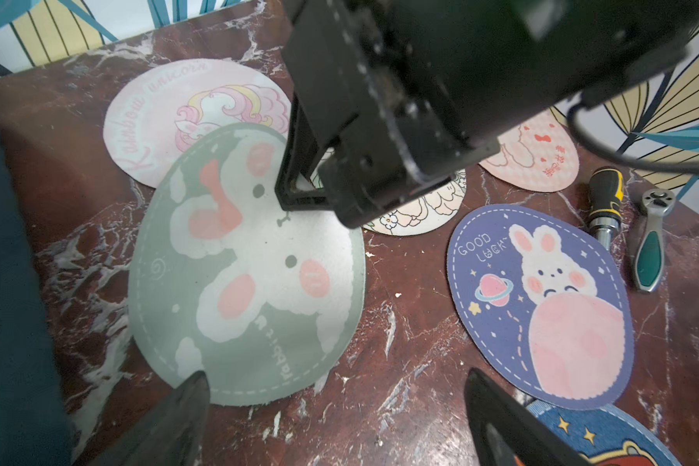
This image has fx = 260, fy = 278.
Operator: Is the Good Luck coaster at pixel [535, 280] less than 18 centimetres from where the fingers end? Write 1 for yes and 0 for no.
Robot: 0
